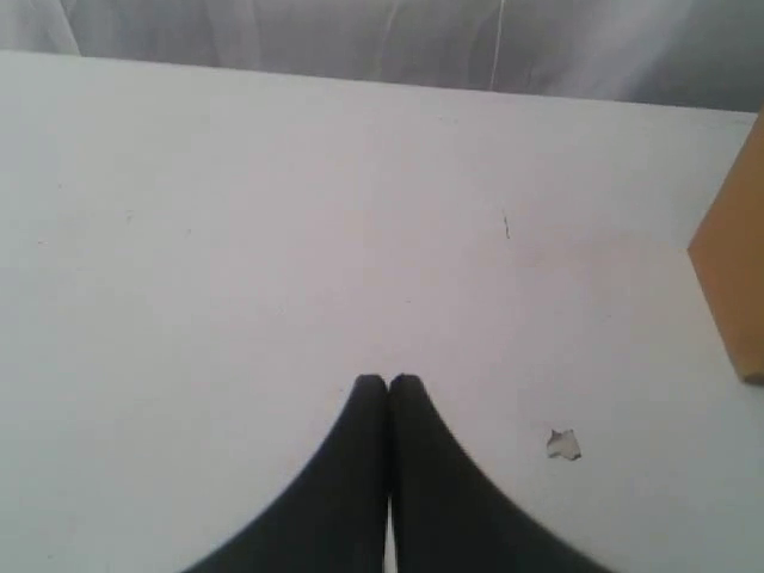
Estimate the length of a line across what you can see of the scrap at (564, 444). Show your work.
True size ≈ 2.0 cm
Edge pixels: (546, 444), (578, 444)
Size in pixels = 578 - 546 = 32 px
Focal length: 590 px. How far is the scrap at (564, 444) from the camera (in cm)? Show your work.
Distance = focal length × true size / size in pixels = 590 × 2.0 / 32 = 36.9 cm
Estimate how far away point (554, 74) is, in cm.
81.5
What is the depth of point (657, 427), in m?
0.38
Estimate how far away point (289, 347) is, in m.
0.41
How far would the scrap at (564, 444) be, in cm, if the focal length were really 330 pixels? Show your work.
Distance = focal length × true size / size in pixels = 330 × 2.0 / 32 = 20.6 cm
